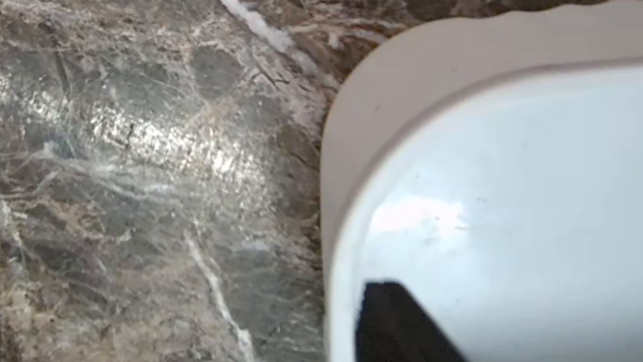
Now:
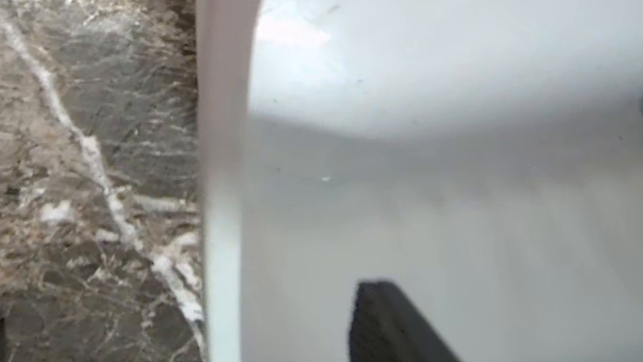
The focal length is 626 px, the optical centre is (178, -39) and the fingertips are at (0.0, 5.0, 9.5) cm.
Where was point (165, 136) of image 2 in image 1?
[301, 335]
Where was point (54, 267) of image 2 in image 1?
out of view
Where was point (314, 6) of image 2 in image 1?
[412, 238]
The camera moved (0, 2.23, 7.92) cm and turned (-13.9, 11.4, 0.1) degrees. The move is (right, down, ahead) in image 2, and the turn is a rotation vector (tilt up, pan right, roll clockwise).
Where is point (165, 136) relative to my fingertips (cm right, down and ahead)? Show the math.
In image 1: (301, 335)
Lens distortion: small, but non-square pixels can throw off triangulation
Depth by eye ~ 17.0 cm
Right of the camera ~ -0.3 cm
Down from the camera ~ 4.5 cm
Offset = (right, down, depth) - fingertips = (-0.3, 4.5, 17.0) - (0.0, 5.0, 9.5) = (-0.3, -0.5, 7.5) cm
Would the fingertips close on that exact spot? no
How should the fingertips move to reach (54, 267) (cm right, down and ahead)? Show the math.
In image 1: out of view, so can't triangulate
Depth by eye ~ 18.6 cm
Right of the camera ~ -3.7 cm
Down from the camera ~ 8.5 cm
Offset = (right, down, depth) - fingertips = (-3.7, 8.5, 18.6) - (0.0, 5.0, 9.5) = (-3.7, 3.5, 9.1) cm
Would the fingertips close on that exact spot? no
